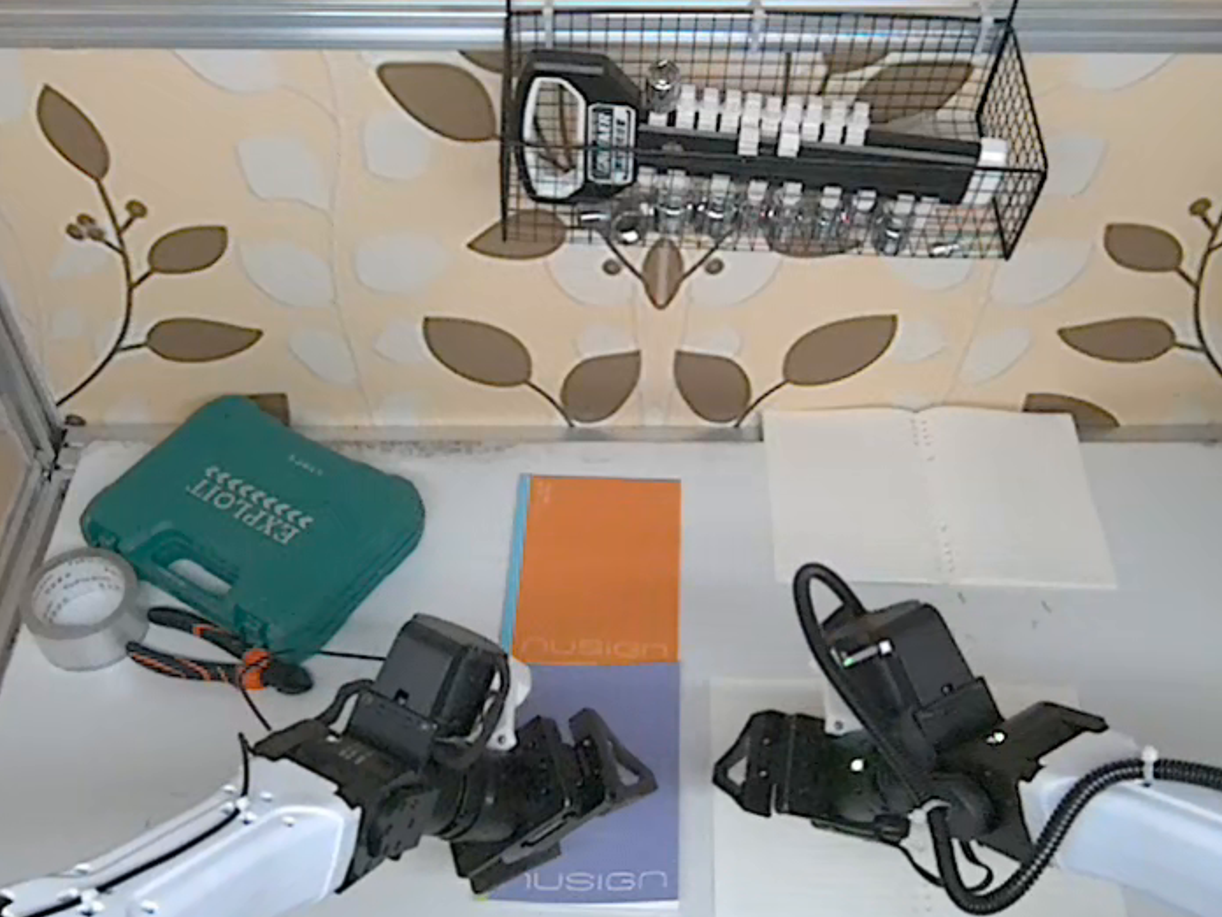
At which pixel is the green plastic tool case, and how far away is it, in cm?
(232, 517), 110.6 cm
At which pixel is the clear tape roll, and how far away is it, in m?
(86, 606), 1.103 m
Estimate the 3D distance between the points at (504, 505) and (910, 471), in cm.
37.8
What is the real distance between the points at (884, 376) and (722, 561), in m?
0.249
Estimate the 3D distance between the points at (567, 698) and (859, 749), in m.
0.309
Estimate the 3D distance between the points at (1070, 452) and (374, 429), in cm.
66.6
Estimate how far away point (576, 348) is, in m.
1.195
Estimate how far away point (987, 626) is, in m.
1.094
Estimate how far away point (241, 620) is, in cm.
104.5
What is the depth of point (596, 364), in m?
1.209
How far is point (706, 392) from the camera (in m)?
1.236
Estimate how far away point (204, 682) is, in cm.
105.0
